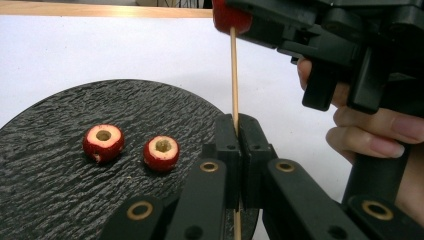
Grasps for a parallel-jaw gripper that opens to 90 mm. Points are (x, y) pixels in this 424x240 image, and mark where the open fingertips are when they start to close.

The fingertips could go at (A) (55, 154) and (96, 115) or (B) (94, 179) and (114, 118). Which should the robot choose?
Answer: B

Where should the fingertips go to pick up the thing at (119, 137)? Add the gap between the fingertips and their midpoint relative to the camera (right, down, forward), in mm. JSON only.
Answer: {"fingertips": [[76, 183], [124, 117]], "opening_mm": 73, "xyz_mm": [-91, 22, 183]}

